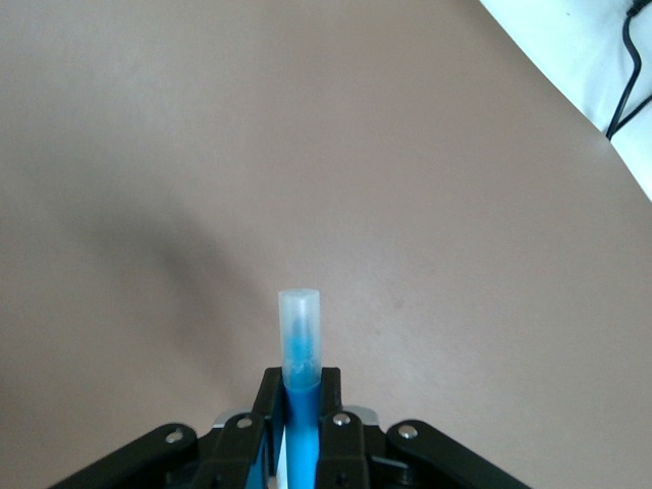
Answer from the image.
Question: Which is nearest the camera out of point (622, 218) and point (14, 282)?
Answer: Point (14, 282), it seems.

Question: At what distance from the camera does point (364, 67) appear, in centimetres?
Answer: I'd estimate 38.7 cm.

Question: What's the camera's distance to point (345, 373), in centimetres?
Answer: About 36.5 cm from the camera.

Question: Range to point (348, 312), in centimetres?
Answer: About 36.9 cm.

